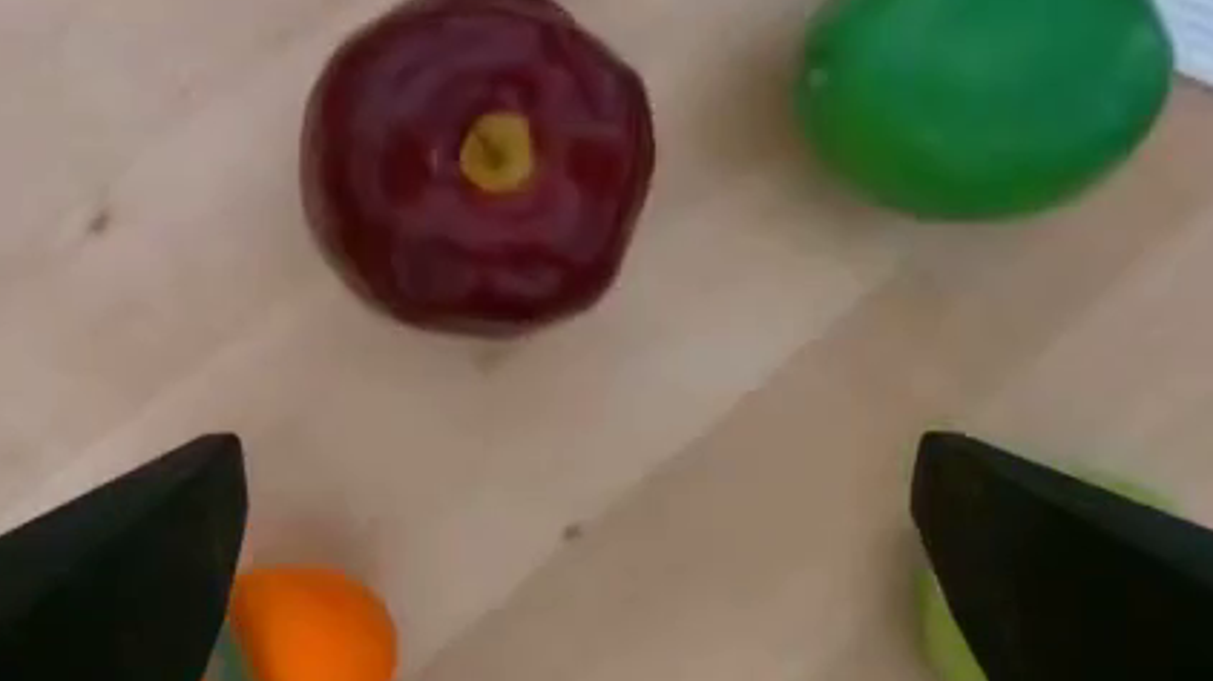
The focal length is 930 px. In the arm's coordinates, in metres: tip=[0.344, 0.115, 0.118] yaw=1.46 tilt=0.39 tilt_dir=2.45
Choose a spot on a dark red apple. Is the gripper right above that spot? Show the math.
Dark red apple: pixel (478, 159)
Where the gripper would land: (423, 387)
Error right in the picture ≈ -0.002 m
Error up in the picture ≈ 0.044 m
Picture right, in the arm's axes = (cos(yaw), sin(yaw)) = (cos(1.46), sin(1.46)) = (0.111, 0.994)
Picture up, in the arm's axes = (-sin(yaw), cos(yaw)) = (-0.994, 0.111)
Move = error right × picture right + error up × picture up = -0.002 × (0.111, 0.994) + 0.044 × (-0.994, 0.111) = (-0.044, 0.003) m
Target = tip + move = (0.344, 0.115) + (-0.044, 0.003) = (0.300, 0.118) m
Distance to move = √((-0.044)² + 0.003²) = 0.044 m
Lined up (within 0.02 m)? 0.044 ≥ 0.02, so no
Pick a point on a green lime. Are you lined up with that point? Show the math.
Green lime: pixel (987, 67)
Where the gripper would land: (423, 387)
Error right in the picture ≈ 0.107 m
Error up in the picture ≈ 0.068 m
Picture right, in the arm's axes = (cos(yaw), sin(yaw)) = (cos(1.46), sin(1.46)) = (0.111, 0.994)
Picture up, in the arm's axes = (-sin(yaw), cos(yaw)) = (-0.994, 0.111)
Move = error right × picture right + error up × picture up = 0.107 × (0.111, 0.994) + 0.068 × (-0.994, 0.111) = (-0.056, 0.114) m
Target = tip + move = (0.344, 0.115) + (-0.056, 0.114) = (0.288, 0.229) m
Distance to move = √((-0.056)² + 0.114²) = 0.127 m
Lined up (within 0.02 m)? 0.127 ≥ 0.02, so no
